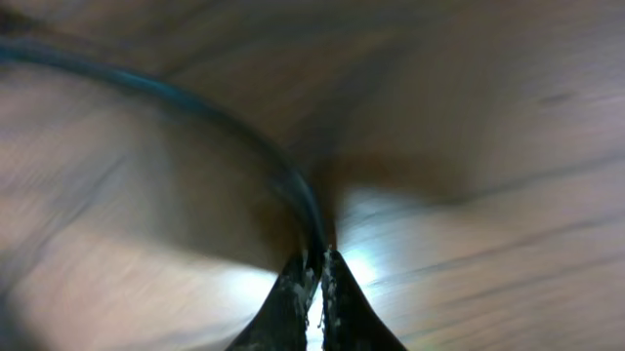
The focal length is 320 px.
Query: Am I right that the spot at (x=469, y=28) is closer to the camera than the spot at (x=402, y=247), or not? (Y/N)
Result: Y.
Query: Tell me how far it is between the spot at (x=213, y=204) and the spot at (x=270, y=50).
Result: The spot at (x=213, y=204) and the spot at (x=270, y=50) are 4.4 centimetres apart.
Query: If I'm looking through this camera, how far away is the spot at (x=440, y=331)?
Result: The spot at (x=440, y=331) has a depth from the camera of 11.0 centimetres.
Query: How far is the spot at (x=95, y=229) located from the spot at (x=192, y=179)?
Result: A string stretched from the spot at (x=95, y=229) to the spot at (x=192, y=179) would measure 3.4 centimetres.
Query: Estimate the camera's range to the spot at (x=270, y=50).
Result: Measured from the camera, the spot at (x=270, y=50) is 7.4 centimetres away.
